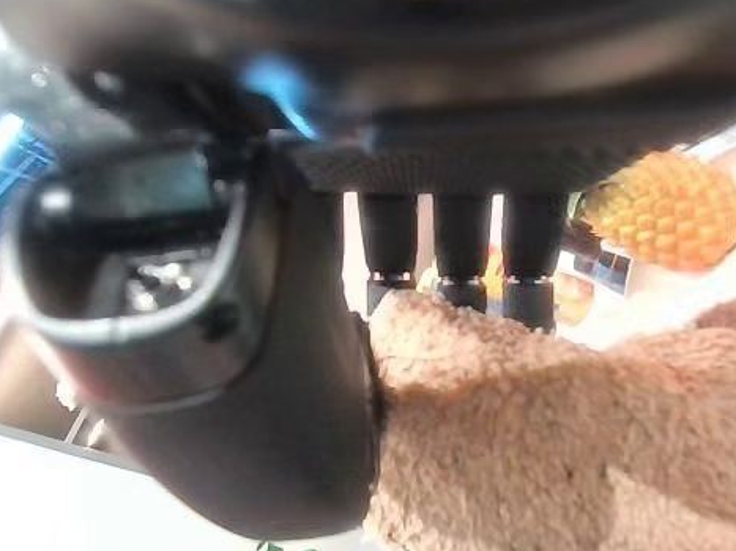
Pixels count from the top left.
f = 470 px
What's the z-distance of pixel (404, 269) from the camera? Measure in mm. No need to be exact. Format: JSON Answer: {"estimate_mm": 148}
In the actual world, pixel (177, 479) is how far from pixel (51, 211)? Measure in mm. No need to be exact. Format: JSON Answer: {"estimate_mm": 43}
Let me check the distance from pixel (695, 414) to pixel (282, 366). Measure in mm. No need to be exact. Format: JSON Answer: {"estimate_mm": 70}
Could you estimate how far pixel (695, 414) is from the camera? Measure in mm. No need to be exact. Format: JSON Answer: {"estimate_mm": 76}
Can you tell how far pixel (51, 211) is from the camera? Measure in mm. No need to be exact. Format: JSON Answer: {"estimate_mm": 61}
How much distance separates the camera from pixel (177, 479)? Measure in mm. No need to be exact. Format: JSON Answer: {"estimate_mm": 77}
